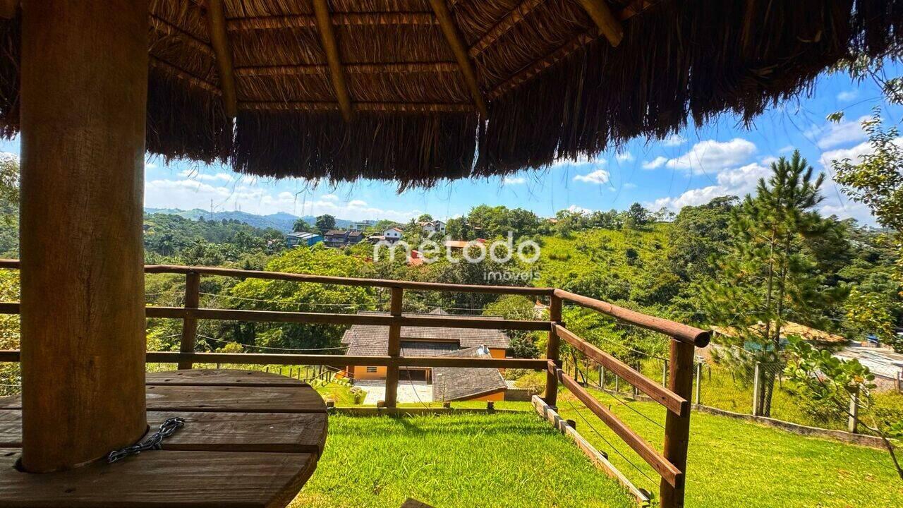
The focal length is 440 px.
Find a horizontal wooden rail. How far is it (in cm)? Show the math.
Position in the image: (343, 317)
Edges: (0, 304), (547, 327)
Span in the image = √((547 − 0)² + (327 − 304)²) = 547 px
Physical span ≈ 332.9 cm
Depth = focal length × physical span / span in the image = 440 × 332.9 / 547 = 267.8 cm
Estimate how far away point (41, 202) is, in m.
0.95
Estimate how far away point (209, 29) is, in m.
1.88
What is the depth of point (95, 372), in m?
0.97
